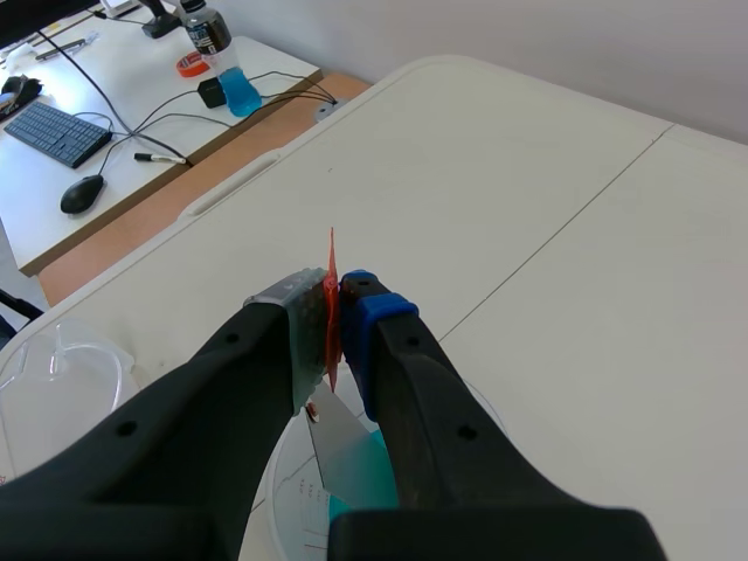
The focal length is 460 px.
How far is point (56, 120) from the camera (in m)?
1.099
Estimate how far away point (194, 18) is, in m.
0.784
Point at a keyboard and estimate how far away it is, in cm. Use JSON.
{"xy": [61, 134], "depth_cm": 105.2}
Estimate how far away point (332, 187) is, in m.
0.405
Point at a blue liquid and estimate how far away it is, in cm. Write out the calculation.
Position in the image: (242, 98)
Edge pixels: (226, 98), (251, 85)
Apparent size = √((251 − 226)² + (98 − 85)²) = 28 px
Real size ≈ 5.6 cm
Depth = focal length × real size ÷ apparent size = 460 × 5.6 ÷ 28 = 92.0 cm
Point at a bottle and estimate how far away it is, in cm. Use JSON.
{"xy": [206, 28], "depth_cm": 79.6}
